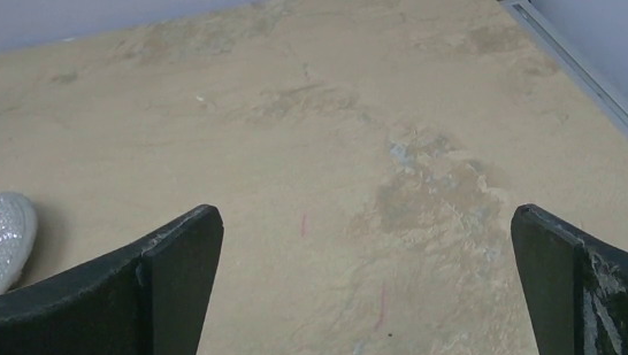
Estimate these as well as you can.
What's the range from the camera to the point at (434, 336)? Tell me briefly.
25.2 centimeters from the camera.

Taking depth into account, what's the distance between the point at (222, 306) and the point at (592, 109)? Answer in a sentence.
The distance is about 28.7 centimeters.

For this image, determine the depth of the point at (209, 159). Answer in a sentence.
It's 36.5 centimeters away.

